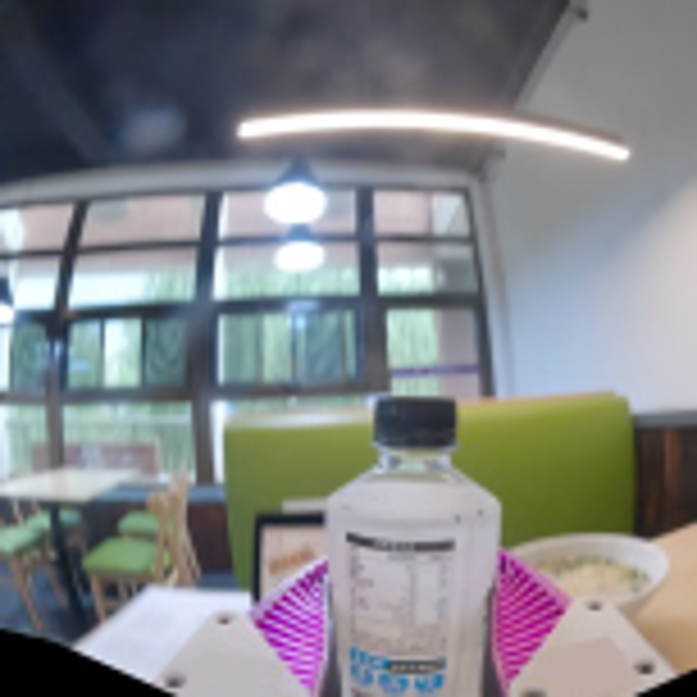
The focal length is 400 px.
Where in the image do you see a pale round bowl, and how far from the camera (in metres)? <594, 567>, 0.34m
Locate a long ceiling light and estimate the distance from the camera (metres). <430, 125>, 1.03m
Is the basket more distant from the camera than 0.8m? I don't see any basket in this image.
